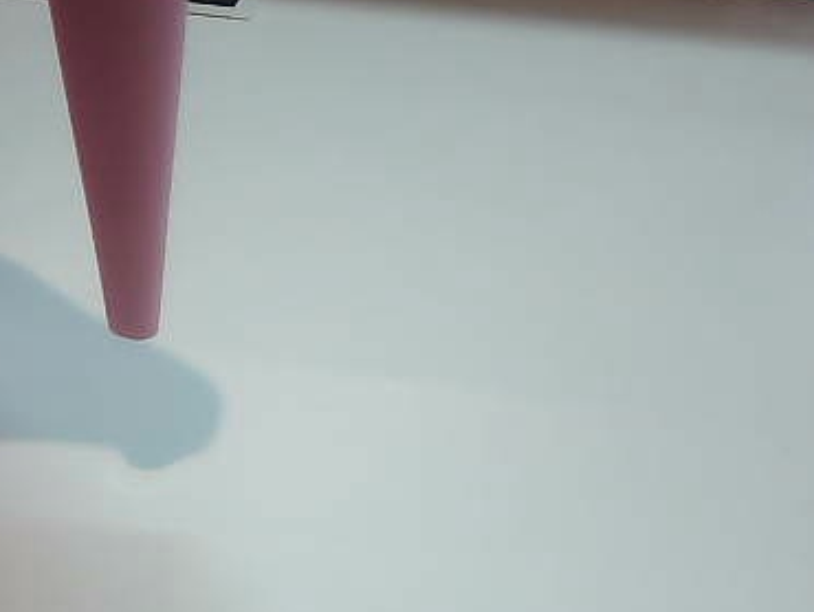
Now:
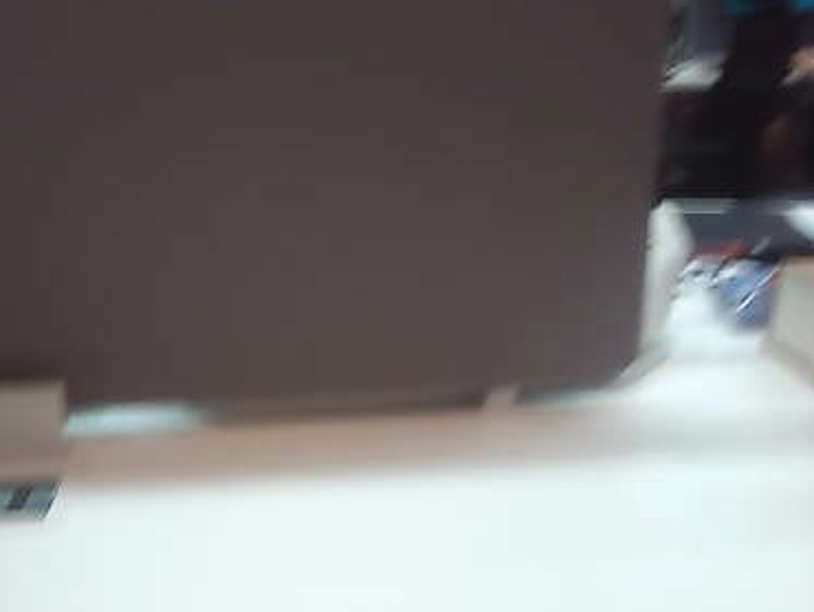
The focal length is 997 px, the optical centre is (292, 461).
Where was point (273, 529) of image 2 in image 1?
[473, 56]
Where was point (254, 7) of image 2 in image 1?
out of view
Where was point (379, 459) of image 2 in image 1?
[601, 13]
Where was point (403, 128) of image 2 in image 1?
out of view
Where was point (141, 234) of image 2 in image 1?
out of view
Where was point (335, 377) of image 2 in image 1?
out of view
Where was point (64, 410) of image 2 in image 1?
out of view
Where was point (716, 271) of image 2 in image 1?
out of view
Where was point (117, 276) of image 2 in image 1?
out of view
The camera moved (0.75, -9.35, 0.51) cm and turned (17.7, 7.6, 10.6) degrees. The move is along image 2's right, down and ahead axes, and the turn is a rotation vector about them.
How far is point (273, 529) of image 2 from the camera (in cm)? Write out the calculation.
Same point in image 1: (473, 56)
Lens distortion: small
With the camera's turn undone = (473, 56) rotated by (-17.7, -7.6, -10.6) degrees = (287, 373)
Shift in y = 373 - 529 = -156 px
Pixels from centre = 373 - 461 = -88 px
Depth = (focal length * move down - pixels from centre * move ahead) / shift = (997 * (-9.35) - (-88) * 0.51) / (-156) = (-9321.95 - (-44.88)) / (-156) = -9277.07 / (-156) = 59.5 cm
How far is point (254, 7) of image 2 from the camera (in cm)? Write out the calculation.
Same point in image 1: out of view, so can't triangulate
Depth by eye ≈ 63.3 cm
